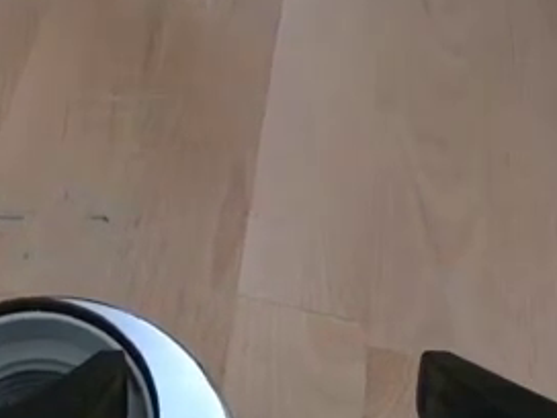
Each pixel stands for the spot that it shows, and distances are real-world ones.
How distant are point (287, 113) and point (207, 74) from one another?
0.033 meters

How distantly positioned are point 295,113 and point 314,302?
7.6 cm

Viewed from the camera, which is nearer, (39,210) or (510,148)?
(39,210)

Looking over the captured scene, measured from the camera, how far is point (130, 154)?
0.225 m

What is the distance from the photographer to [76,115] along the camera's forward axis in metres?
0.228

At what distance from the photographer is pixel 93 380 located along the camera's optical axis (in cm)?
8.9

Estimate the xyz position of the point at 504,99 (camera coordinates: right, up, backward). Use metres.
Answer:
(0.091, 0.044, -0.286)

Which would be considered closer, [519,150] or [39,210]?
[39,210]

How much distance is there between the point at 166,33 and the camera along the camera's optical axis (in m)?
0.258

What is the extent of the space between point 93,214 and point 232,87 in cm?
7.6

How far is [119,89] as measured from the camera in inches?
9.39

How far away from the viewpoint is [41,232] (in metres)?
0.201

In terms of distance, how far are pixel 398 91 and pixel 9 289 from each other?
16.7 centimetres

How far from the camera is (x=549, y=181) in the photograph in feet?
0.880

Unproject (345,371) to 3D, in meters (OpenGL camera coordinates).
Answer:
(0.020, -0.050, -0.204)

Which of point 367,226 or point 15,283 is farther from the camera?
point 367,226

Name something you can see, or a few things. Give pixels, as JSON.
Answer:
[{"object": "silver socket", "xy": [25, 398]}]

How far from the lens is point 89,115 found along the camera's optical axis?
0.229 m
